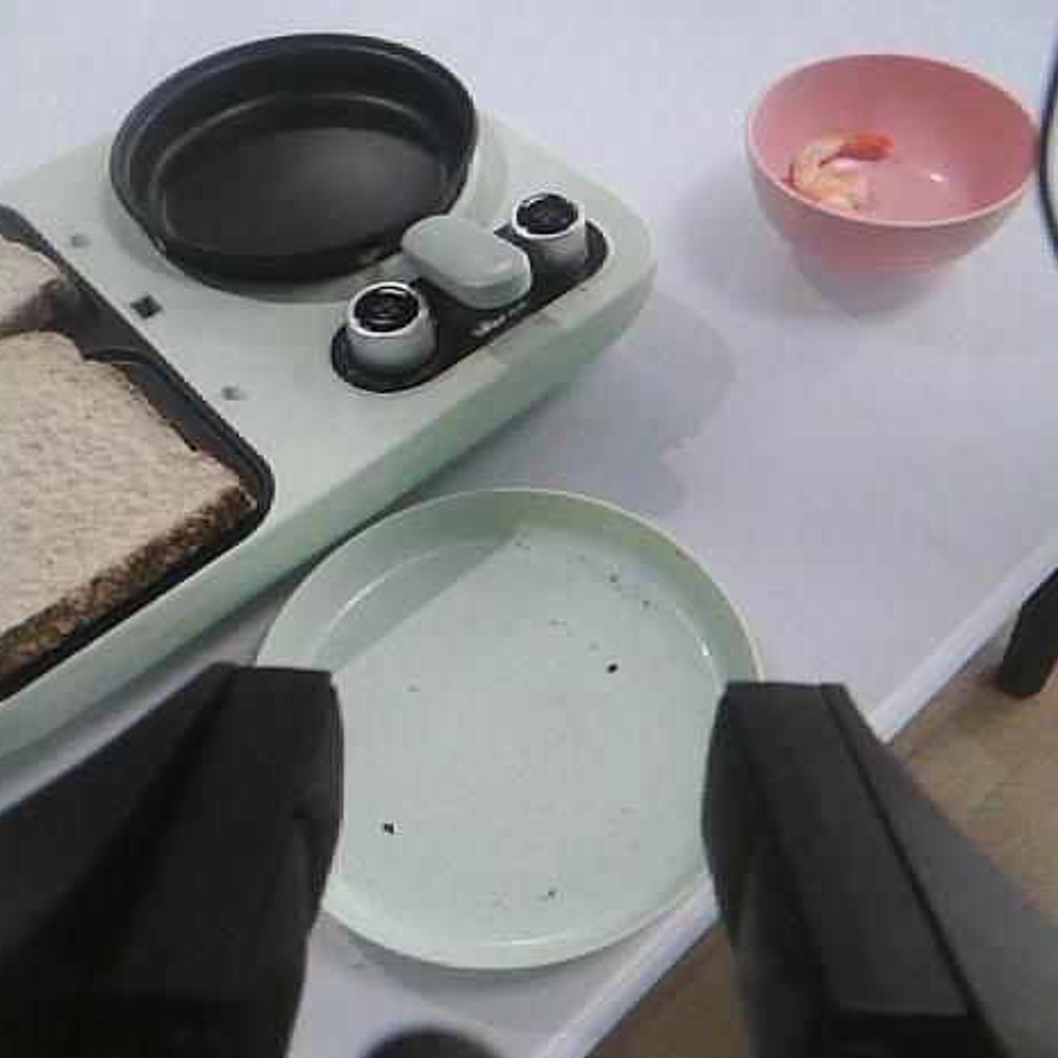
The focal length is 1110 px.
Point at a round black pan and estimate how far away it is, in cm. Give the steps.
Pixel: (285, 160)
Opposite edges: (110, 165), (473, 150)
Apparent size = sqrt((473 - 110)^2 + (165 - 150)^2) = 363 px
Real size: about 16.3 cm
Distance = focal length * real size / apparent size = 1110 * 16.3 / 363 = 49.8 cm
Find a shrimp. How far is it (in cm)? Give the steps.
Pixel: (831, 164)
Opposite edges: (802, 148), (867, 176)
Apparent size = sqrt((867 - 802)^2 + (176 - 148)^2) = 71 px
Real size: about 3.6 cm
Distance = focal length * real size / apparent size = 1110 * 3.6 / 71 = 56.3 cm
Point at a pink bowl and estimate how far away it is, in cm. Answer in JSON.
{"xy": [956, 171], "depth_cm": 56.3}
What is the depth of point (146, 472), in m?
0.403
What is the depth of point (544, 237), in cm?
46.1
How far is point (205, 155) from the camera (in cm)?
54.3
